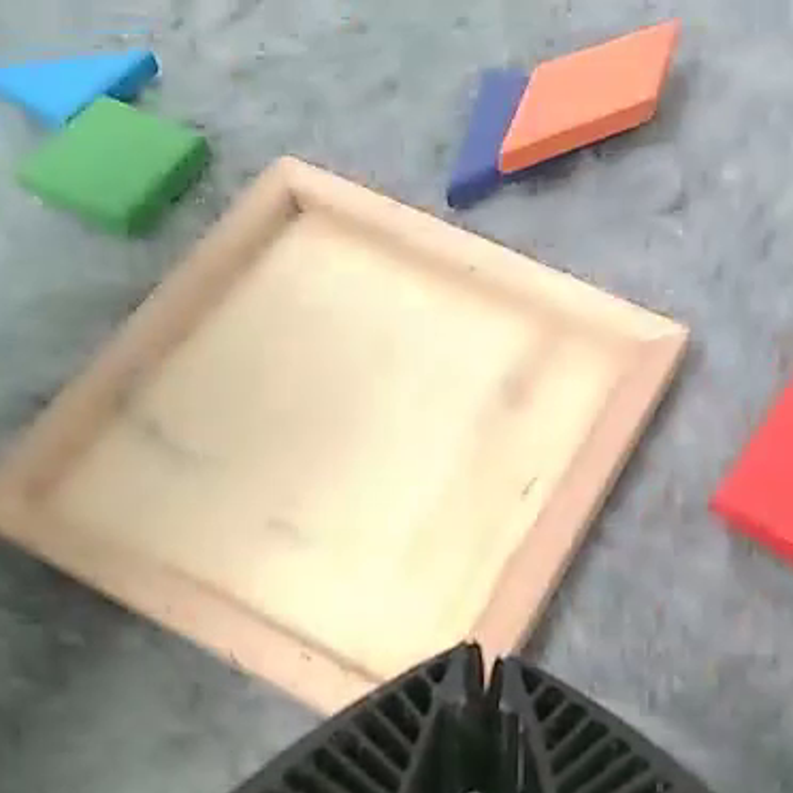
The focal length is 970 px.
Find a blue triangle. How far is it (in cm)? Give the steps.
Location: (56, 90)
Edges: (2, 100), (150, 80)
Apparent size = sqrt((150 - 2)**2 + (100 - 80)**2) = 149 px
Actual size ~ 4.4 cm
Distance = focal length * actual size / apparent size = 970 * 4.4 / 149 = 28.6 cm
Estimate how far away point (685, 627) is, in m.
0.212
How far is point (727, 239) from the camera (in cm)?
26.0
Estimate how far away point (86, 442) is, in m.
0.233
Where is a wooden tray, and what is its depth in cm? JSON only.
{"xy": [340, 457], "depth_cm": 23.1}
